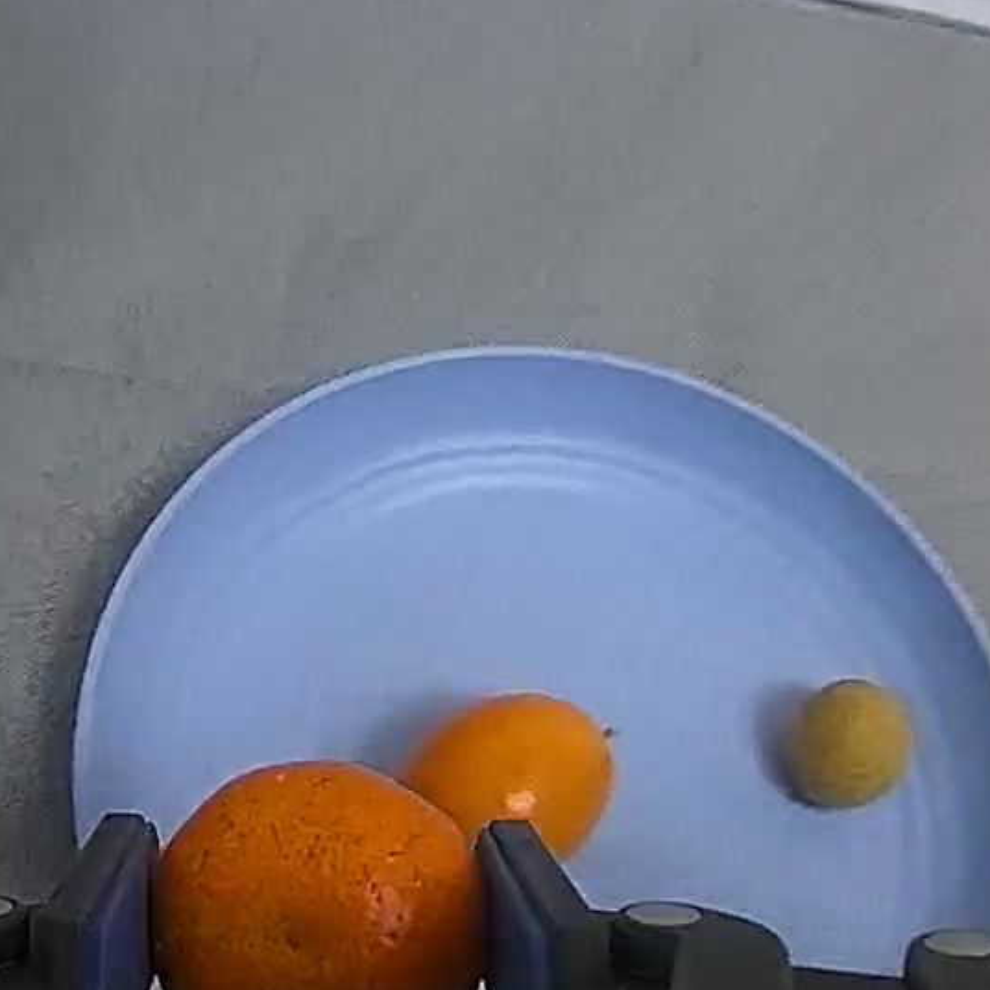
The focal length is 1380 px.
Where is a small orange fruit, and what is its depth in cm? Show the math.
Pixel: (514, 772)
Opposite edges: (454, 715), (590, 832)
Size in the image = sqrt((590 - 454)**2 + (832 - 715)**2) = 179 px
True size ~ 3.3 cm
Depth = focal length * true size / size in the image = 1380 * 3.3 / 179 = 25.4 cm
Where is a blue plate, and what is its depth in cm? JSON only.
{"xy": [551, 468], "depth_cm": 29.5}
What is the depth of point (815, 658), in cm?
28.0
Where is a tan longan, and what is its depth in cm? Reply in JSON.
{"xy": [850, 745], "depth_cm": 25.8}
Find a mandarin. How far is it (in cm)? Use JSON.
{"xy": [314, 929], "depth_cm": 12.3}
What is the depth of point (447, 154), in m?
0.361
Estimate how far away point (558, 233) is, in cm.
35.0
